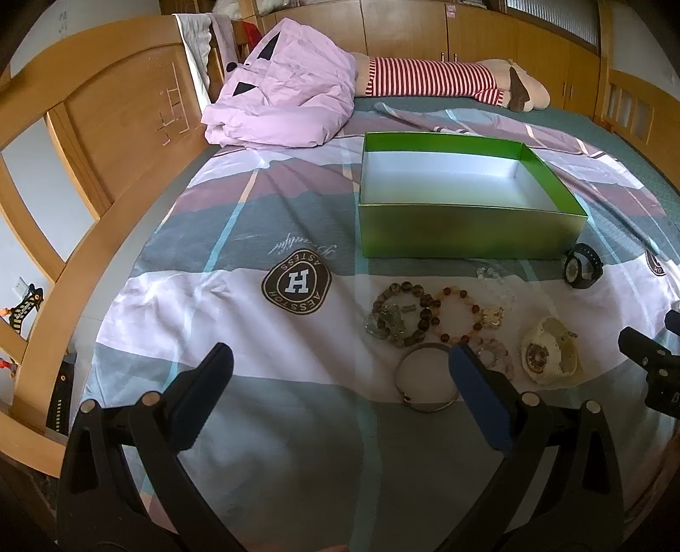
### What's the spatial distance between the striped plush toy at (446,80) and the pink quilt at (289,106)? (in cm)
around 66.2 cm

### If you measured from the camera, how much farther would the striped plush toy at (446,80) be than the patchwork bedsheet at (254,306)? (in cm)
around 48.0 cm

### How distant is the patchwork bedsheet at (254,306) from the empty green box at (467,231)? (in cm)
around 23.3 cm

